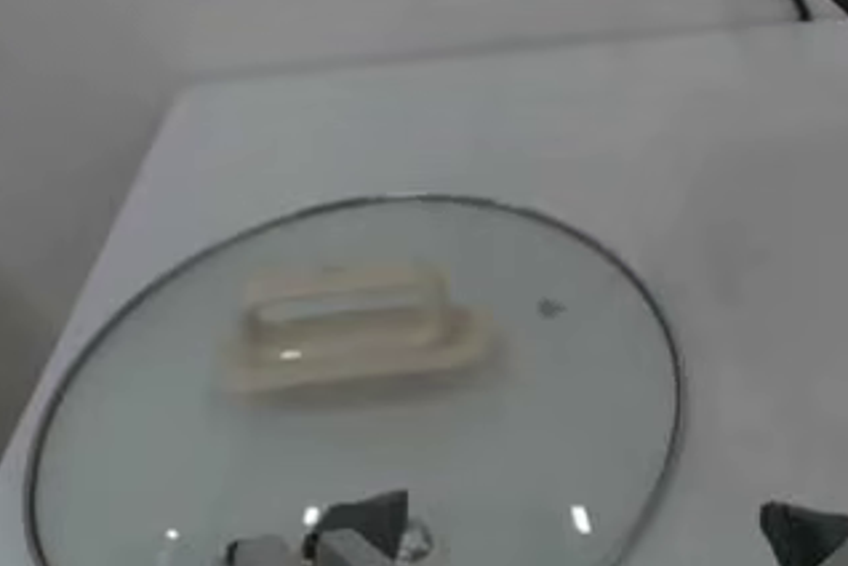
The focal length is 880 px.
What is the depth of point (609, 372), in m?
0.40
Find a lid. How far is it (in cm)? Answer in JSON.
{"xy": [414, 345], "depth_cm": 36.8}
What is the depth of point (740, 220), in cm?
48.2
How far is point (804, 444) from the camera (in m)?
0.37
